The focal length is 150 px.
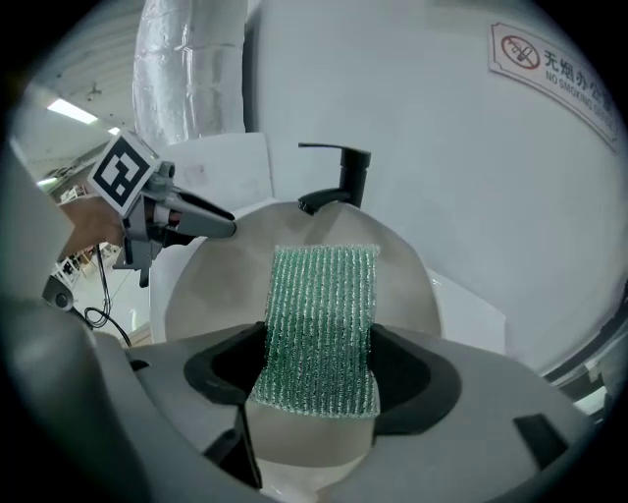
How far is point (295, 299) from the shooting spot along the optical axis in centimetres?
9.3

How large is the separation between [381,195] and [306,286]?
0.268 m

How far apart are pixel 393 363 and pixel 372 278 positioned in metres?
0.050

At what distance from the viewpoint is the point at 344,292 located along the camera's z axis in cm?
9.0

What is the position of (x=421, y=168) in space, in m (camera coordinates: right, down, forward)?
(0.181, -0.142, 0.202)

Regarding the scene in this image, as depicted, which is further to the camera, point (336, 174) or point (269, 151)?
point (269, 151)

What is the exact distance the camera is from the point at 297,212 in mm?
233

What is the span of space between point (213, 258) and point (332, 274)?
0.603ft

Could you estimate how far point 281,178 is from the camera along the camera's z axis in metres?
0.477

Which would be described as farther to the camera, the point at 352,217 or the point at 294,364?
the point at 352,217

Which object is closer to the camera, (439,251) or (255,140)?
(439,251)

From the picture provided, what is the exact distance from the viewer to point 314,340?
0.080 metres

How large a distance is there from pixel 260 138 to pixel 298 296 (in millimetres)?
551

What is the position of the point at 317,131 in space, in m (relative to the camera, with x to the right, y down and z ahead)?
(0.005, -0.299, 0.309)

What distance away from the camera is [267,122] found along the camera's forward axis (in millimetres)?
389

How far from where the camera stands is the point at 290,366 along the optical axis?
0.074 meters

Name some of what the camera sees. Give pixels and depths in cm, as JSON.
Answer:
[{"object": "scrubber", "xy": [324, 314], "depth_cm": 8.6}]

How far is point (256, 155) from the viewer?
1.423ft
